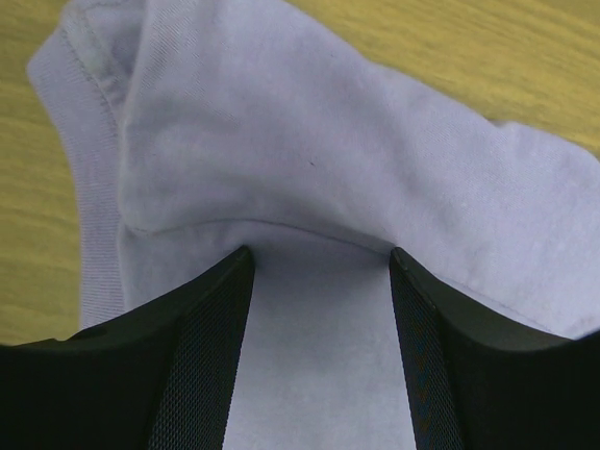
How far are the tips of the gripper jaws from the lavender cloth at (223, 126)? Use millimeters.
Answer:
56 millimeters
